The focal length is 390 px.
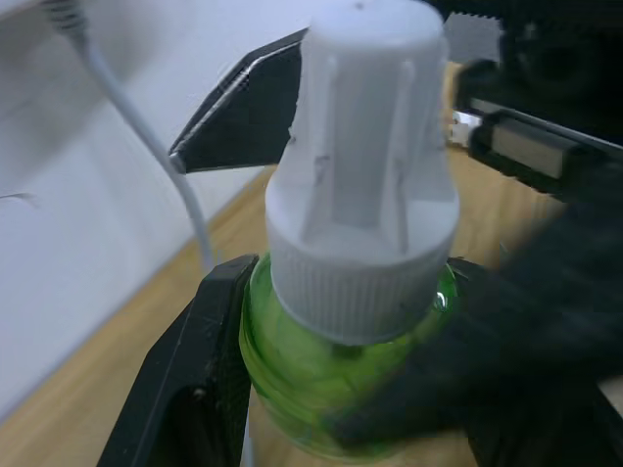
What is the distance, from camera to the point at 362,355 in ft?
0.220

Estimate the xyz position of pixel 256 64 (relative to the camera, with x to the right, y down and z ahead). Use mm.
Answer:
(-11, -34, 78)

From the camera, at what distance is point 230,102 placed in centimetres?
7.5

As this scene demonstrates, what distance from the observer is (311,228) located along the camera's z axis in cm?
5.8

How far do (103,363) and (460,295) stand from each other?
26.7 centimetres

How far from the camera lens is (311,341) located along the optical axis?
0.065 m

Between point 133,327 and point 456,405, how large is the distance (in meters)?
0.269

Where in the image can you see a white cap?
[359,165]

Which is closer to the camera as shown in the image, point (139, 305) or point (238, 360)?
point (238, 360)

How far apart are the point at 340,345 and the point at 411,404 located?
0.015m

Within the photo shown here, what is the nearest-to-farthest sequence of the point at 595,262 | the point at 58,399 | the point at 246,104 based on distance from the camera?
the point at 595,262 < the point at 246,104 < the point at 58,399

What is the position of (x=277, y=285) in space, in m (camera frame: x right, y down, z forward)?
(-0.006, 0.009, 0.064)

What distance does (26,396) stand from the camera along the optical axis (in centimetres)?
24.4

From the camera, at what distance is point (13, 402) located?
0.241m

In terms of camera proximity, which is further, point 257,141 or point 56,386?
point 56,386

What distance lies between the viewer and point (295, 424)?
0.071 meters

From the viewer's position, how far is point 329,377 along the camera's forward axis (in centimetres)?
6.7

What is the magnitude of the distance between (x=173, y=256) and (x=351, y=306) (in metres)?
0.287
